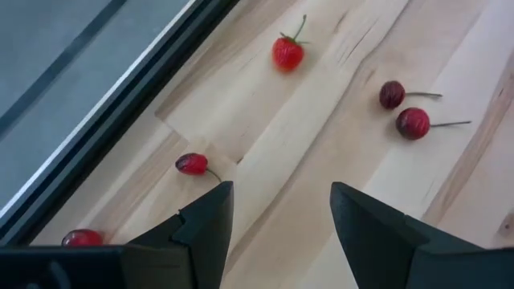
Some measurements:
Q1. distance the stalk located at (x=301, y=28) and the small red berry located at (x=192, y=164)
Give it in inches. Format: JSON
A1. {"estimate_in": 5.8}

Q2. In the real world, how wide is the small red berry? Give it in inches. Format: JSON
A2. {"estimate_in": 0.7}

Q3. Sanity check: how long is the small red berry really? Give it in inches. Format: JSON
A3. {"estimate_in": 0.9}

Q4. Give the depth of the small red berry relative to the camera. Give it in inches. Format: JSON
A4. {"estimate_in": 7.7}

